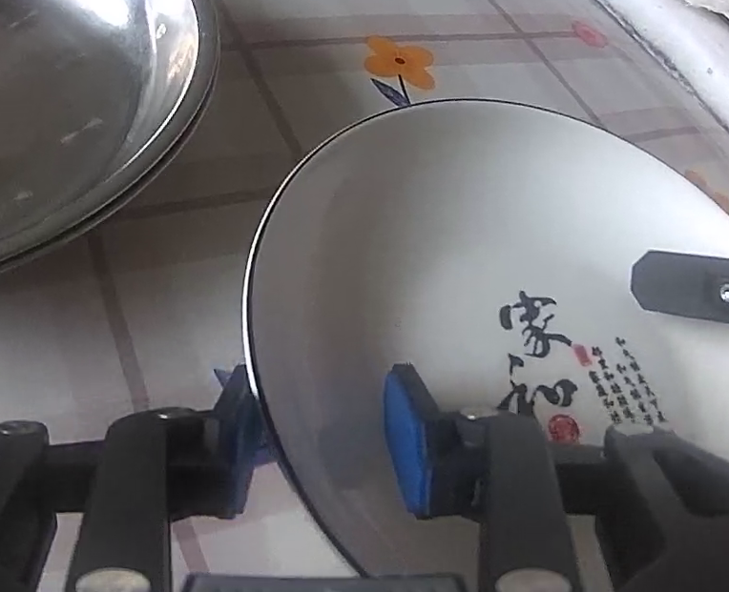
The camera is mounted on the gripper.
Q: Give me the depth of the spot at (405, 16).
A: 309 mm
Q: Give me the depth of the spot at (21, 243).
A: 142 mm
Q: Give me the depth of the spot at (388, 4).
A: 311 mm
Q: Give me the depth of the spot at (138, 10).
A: 225 mm
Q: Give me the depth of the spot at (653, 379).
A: 198 mm
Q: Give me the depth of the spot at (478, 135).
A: 207 mm
